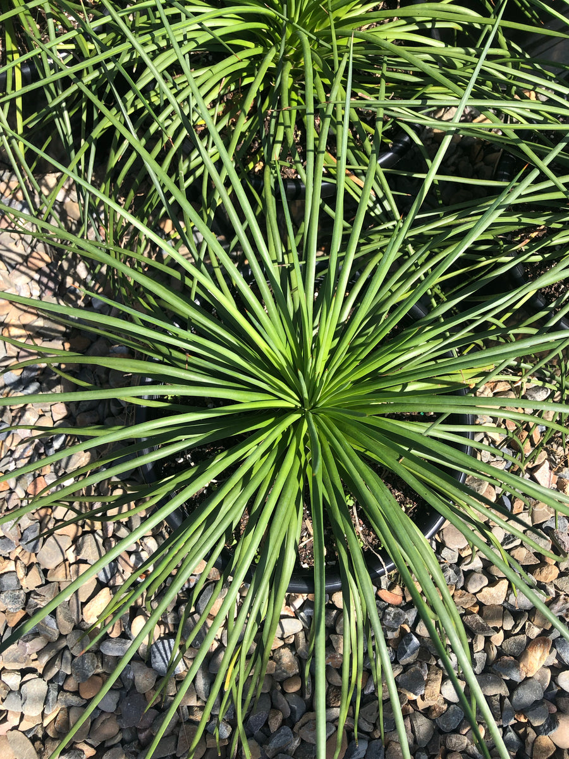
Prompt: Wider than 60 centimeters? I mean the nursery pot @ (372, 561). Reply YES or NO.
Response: NO

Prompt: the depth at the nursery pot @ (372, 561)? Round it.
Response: approximately 27 inches

